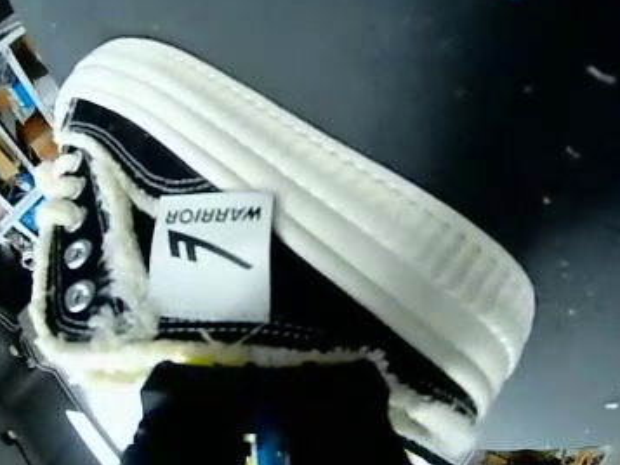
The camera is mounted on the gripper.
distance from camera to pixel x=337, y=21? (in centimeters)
~7.1 cm.
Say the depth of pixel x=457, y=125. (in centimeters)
~7.4 cm.
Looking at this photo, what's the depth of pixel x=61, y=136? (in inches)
~5.3 in.
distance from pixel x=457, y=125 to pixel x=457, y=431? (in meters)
~0.081 m.
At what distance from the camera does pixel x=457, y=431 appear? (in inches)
~3.4 in.
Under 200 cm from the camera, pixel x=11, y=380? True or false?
False.
